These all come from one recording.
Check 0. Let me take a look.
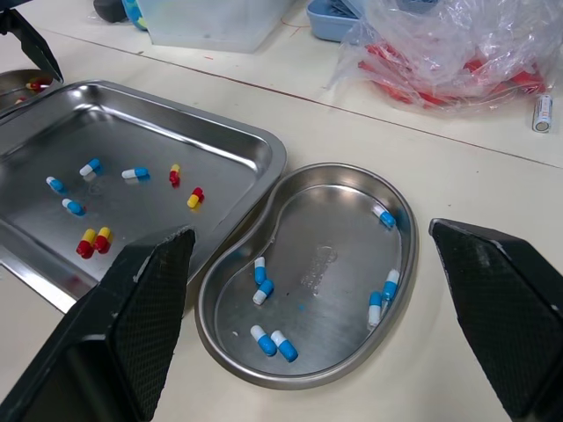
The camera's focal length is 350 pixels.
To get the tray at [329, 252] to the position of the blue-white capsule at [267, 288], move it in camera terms 4.4 cm to the left, 2.0 cm down and 2.4 cm back.
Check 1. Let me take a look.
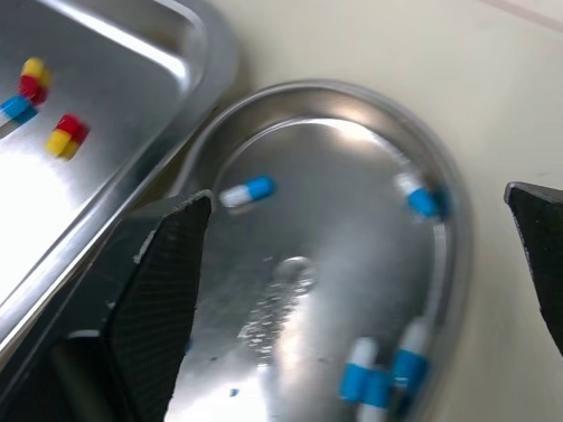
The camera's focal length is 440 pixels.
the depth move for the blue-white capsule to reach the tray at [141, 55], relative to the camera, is farther
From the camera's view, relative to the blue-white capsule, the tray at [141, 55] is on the left.
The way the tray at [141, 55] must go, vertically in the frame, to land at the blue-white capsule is down.
